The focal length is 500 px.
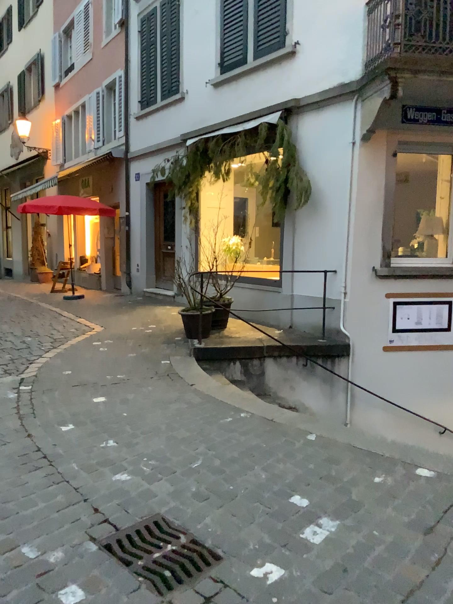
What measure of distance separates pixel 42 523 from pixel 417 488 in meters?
1.96

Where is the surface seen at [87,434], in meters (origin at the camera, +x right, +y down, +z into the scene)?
(-0.96, 0.96, 3.47)

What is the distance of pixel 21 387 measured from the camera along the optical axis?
445 centimetres

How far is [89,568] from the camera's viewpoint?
6.98 ft

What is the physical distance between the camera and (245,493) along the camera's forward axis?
2729 mm

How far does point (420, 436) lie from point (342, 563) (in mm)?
1409

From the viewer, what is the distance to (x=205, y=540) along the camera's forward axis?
2.36 metres

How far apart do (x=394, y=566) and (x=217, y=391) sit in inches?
95.9

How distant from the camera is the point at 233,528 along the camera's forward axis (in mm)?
2438

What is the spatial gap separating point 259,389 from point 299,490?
175 cm

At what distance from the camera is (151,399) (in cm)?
420

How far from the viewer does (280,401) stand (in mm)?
4180

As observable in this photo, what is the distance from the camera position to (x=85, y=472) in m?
2.94

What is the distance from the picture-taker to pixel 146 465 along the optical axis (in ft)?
9.96

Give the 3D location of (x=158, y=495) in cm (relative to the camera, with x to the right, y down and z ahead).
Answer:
(-37, 109, 271)

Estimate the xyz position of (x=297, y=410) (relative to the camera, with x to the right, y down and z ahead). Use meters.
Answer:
(0.57, 0.91, 3.94)
